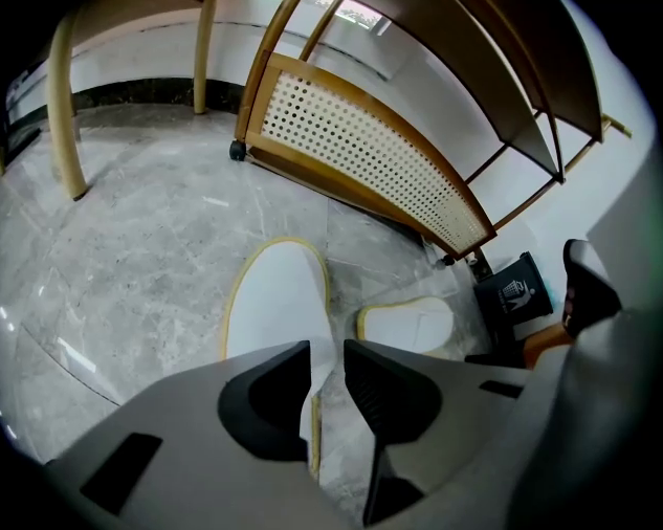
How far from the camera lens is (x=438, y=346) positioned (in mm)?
254

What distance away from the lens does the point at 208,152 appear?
0.219 meters

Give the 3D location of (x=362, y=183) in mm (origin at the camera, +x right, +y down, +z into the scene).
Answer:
(59, -152, 274)

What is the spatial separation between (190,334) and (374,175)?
342 millimetres

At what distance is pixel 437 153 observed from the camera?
20.9 cm

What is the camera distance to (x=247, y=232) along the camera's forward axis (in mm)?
188

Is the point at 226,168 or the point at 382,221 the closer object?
the point at 226,168

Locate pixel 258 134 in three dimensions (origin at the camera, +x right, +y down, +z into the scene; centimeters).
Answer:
(-11.9, -21.4, 20.0)

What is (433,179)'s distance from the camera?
250 mm

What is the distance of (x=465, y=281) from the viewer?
1.837ft

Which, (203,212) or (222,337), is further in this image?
(203,212)

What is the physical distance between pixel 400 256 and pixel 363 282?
0.507ft

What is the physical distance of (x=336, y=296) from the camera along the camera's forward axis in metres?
0.209

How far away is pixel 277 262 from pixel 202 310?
0.313 feet

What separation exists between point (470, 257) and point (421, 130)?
2.341 feet

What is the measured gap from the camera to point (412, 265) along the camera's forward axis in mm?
355

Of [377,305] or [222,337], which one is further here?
[377,305]

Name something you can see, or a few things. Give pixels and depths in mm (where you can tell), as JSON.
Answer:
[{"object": "small black bin", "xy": [516, 295]}, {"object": "perforated cane panel", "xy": [363, 154], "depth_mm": 229}, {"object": "wooden leg", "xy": [65, 111]}]
